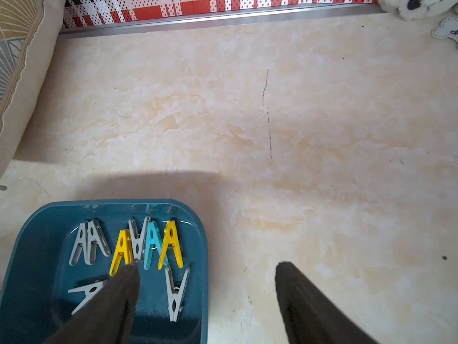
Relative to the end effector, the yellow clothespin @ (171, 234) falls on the left.
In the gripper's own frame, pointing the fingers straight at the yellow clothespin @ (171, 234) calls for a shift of 4.4cm to the left and 10.0cm down.
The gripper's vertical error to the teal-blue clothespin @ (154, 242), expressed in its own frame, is 11.1cm down.
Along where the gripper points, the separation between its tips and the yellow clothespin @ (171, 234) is 13.2cm.
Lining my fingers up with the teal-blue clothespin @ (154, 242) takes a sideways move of 6.7cm to the left.
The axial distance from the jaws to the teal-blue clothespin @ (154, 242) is 12.9cm.
